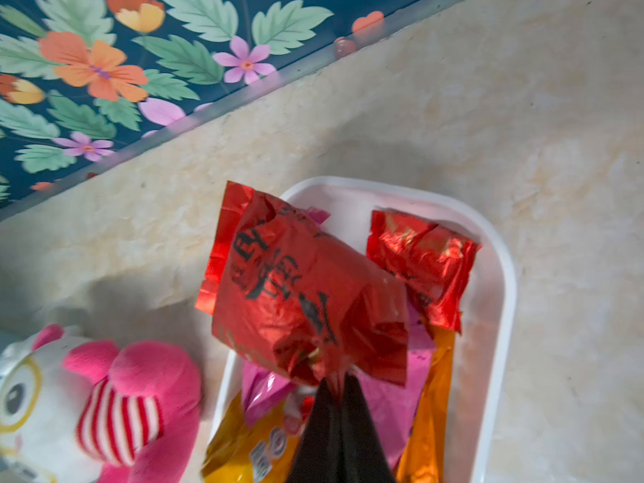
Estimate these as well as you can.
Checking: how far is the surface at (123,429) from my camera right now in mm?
221
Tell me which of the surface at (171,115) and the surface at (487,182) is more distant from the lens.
surface at (171,115)
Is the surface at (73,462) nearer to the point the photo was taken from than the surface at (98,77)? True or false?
true
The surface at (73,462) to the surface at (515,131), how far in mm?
431
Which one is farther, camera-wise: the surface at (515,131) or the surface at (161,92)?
surface at (161,92)
